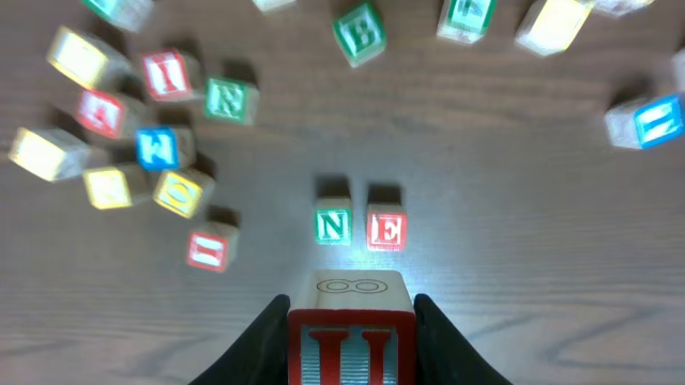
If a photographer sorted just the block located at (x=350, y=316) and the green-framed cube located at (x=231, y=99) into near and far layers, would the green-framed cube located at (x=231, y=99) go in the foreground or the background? the background
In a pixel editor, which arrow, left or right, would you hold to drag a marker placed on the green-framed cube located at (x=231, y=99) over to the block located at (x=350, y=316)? right
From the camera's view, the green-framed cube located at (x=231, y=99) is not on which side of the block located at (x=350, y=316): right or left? right
